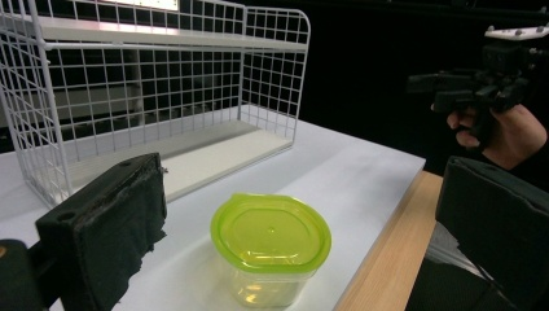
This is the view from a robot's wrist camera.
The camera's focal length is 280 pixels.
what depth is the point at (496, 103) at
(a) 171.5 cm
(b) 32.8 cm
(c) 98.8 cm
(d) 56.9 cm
b
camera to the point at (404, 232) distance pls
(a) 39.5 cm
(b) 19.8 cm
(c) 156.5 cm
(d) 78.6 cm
a
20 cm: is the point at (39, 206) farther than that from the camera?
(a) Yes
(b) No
a
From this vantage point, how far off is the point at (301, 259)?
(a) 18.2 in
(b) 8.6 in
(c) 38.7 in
b
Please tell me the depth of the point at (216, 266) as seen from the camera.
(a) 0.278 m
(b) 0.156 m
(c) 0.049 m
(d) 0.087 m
a
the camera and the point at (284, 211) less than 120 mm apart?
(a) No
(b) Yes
a
